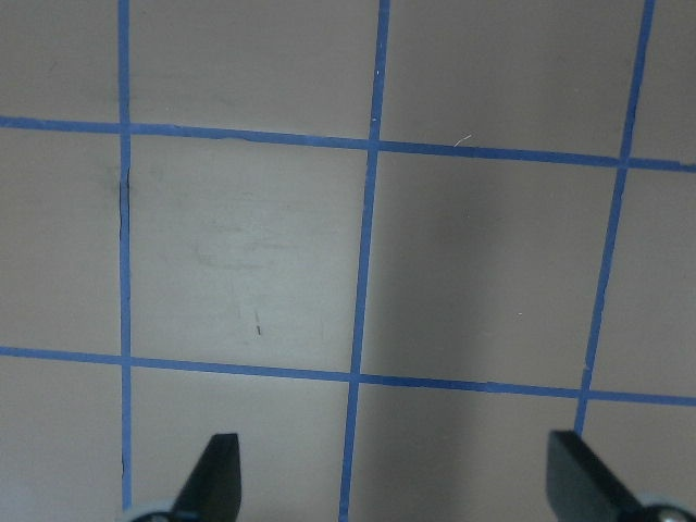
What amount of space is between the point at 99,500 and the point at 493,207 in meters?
0.531

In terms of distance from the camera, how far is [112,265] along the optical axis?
51.0cm

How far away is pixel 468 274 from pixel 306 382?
20.2 centimetres

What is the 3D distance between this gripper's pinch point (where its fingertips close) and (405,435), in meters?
0.401

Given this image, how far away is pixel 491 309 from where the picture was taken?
512 millimetres

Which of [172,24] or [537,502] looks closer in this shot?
[172,24]

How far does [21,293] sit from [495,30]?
536mm

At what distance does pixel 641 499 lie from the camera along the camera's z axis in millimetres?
546

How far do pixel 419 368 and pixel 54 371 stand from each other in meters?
0.385

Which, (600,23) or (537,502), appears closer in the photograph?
(600,23)

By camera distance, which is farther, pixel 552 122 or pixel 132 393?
pixel 132 393

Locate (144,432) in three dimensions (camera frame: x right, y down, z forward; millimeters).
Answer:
(-225, 186, 542)

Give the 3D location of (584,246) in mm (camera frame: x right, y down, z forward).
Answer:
(229, -14, 499)

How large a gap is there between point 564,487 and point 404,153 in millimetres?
389

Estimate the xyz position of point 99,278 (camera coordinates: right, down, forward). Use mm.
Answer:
(-259, 19, 513)

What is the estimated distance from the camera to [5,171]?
0.495 meters

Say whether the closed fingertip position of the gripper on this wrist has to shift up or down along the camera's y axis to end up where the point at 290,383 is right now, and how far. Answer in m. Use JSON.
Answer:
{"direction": "down", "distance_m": 0.071}

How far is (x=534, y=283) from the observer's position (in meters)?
0.506

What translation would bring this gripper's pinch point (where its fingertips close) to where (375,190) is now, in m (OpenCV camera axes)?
(0.010, -0.126, 0.332)

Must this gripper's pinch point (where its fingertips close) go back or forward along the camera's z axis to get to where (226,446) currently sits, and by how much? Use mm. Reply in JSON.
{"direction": "back", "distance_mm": 25}

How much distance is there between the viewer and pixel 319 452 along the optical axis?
0.543 meters

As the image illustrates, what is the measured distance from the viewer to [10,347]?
528mm

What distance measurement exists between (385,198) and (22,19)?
1.253ft

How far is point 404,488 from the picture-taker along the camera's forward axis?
1.800 feet

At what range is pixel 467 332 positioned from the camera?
516 mm
